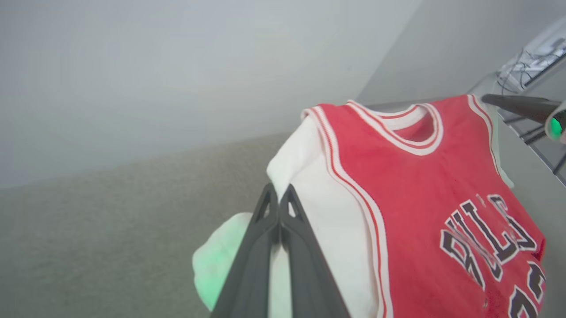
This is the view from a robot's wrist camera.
The distance between the lens and the point at 257,34 is 32 cm.
The distance from the camera to the point at 145,232 is 19 cm.
The range from the camera to the point at 162,237 is 19 cm.
The camera is separated from the point at 284,40 by 34 cm.
The depth at the point at 63,289 is 15 cm.
The point at 122,184 lies at roughly 21 cm from the camera.
